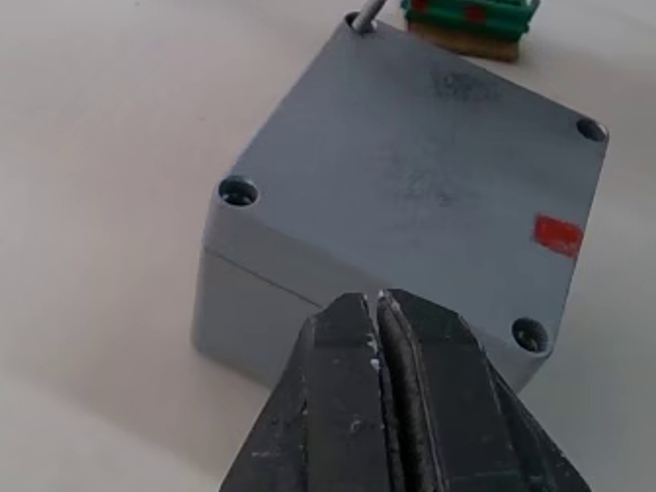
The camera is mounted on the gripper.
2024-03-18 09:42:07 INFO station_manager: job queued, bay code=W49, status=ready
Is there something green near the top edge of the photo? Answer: Yes, there is a green object near the top edge.
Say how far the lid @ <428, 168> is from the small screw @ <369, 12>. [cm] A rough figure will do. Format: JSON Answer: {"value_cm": 5}
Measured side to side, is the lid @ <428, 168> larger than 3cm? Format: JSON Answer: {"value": true}
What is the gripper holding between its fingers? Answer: The gripper isn't holding anything between its fingers.
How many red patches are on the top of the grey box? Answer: There is one red patch on the top of the grey box.
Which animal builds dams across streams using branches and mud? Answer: Beavers build dams across streams using branches and mud.
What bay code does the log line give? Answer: Bay code W49
